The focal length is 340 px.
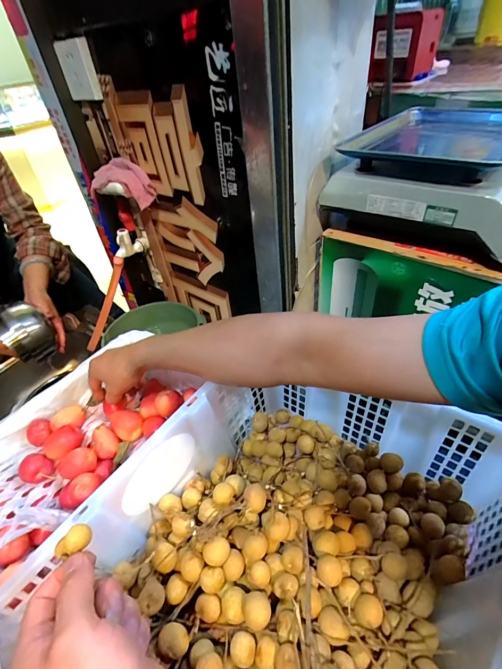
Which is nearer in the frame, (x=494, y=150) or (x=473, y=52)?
(x=494, y=150)

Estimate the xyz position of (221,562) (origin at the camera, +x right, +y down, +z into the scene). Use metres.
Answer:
(-0.030, 0.232, 0.345)

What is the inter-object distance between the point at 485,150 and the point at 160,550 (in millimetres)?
873

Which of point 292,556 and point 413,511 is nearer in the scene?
point 292,556

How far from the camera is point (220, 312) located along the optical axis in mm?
775

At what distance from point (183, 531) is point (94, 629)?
0.200 meters

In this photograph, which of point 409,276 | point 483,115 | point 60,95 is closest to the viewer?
point 409,276

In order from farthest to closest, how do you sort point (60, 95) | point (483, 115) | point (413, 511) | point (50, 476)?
1. point (60, 95)
2. point (483, 115)
3. point (50, 476)
4. point (413, 511)

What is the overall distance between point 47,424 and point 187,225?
1.448 feet

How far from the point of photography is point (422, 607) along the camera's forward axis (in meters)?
0.332

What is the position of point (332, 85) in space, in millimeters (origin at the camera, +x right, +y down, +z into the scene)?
(119, -364, 496)

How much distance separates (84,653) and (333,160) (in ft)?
2.196

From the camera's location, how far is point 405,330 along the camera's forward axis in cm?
29.9

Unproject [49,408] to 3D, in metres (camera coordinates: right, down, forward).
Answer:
(-0.325, 0.119, 0.547)

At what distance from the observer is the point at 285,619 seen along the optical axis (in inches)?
12.53

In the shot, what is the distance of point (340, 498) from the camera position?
43.6 cm

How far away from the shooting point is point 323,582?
13.62 inches

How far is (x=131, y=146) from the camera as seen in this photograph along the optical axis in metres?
0.676

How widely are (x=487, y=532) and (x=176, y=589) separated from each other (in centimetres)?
32.4

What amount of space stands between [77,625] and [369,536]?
1.041 ft

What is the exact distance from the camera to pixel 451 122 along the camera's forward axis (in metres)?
0.632

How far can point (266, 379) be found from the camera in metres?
0.398
